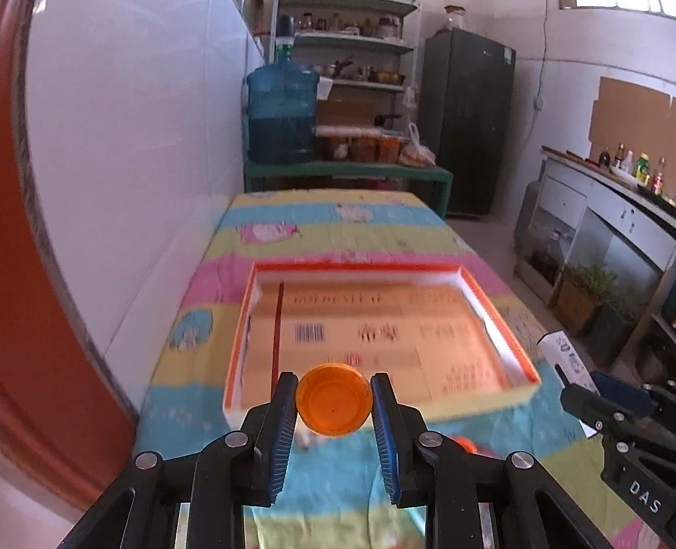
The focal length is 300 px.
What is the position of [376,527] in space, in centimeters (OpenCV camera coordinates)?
(2.8, 18.1, 16.3)

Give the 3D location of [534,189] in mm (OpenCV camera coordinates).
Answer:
(1185, -547, 1527)

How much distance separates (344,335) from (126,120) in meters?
0.32

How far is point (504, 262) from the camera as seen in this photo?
5.583 ft

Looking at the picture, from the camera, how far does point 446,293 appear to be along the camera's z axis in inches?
16.44

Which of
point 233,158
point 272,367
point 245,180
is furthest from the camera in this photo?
point 245,180

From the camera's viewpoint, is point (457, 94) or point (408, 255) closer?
point (408, 255)

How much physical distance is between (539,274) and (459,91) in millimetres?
1339

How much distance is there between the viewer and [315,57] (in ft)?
6.24

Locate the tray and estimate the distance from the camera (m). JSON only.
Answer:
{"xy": [514, 359], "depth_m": 0.292}

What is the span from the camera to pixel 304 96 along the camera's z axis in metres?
0.97

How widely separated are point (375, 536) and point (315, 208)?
638 millimetres

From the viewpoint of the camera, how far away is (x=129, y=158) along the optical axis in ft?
0.75

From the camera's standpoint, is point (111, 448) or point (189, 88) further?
point (189, 88)

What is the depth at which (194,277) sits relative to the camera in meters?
0.42

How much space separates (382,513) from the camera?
17.3 cm

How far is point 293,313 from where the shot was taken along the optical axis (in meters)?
0.35

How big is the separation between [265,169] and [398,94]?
157.7cm
